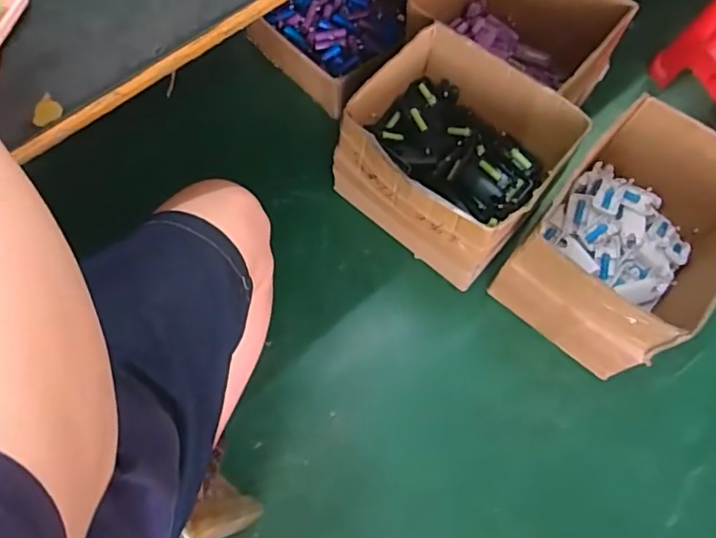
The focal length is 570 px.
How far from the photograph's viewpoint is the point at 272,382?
1018 millimetres

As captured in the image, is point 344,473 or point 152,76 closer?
point 152,76

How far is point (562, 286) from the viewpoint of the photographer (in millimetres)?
890

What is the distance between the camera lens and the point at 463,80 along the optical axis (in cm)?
106.3

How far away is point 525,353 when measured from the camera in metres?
1.045

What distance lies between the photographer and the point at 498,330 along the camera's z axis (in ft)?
3.480

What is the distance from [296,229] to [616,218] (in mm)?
603

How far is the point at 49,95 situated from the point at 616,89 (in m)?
1.257

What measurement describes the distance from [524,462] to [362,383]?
11.72 inches

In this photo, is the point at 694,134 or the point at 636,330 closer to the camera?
the point at 636,330

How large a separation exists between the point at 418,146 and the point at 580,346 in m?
0.453

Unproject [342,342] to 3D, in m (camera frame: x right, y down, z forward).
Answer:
(-0.029, 0.135, 1.062)

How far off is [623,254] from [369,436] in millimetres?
566

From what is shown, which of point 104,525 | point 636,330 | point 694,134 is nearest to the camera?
point 104,525

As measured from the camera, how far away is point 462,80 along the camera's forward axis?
3.480ft

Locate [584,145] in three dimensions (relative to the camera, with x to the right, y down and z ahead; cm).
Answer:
(37.5, -20.6, 94.6)

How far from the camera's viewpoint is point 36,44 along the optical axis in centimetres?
42.2

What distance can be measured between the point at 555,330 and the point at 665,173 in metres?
0.340

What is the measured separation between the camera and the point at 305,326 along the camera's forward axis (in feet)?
3.491

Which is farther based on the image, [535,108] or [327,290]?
[327,290]

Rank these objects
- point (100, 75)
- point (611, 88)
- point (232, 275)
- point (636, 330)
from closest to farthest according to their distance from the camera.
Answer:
point (100, 75) → point (232, 275) → point (636, 330) → point (611, 88)

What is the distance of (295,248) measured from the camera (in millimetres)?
1100

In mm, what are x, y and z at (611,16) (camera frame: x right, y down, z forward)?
(479, -476, 1065)
